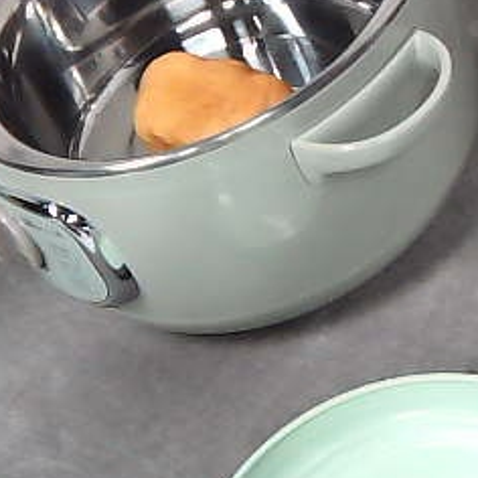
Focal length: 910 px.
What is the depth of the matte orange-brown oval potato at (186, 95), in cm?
44.1
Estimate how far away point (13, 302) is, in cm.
53.3
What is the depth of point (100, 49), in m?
0.492
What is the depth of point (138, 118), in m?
0.443
